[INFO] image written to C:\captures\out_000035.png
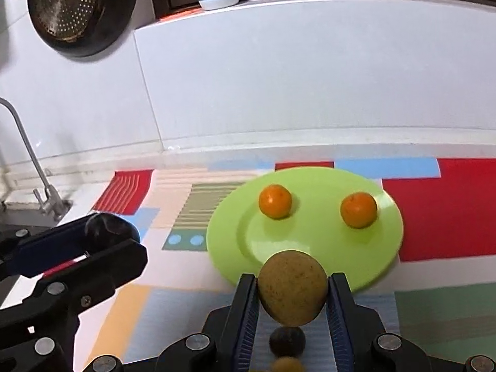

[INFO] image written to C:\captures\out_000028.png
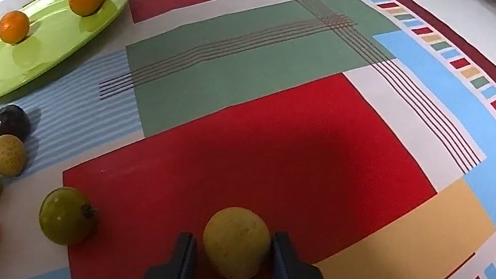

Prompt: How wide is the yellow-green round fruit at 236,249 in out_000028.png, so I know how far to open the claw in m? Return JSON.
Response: {"value_m": 0.026}

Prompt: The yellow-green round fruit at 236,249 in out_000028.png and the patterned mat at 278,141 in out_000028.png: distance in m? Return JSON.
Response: {"value_m": 0.073}

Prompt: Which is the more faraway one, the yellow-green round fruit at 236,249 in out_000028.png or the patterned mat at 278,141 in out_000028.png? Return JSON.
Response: {"value": "patterned mat"}

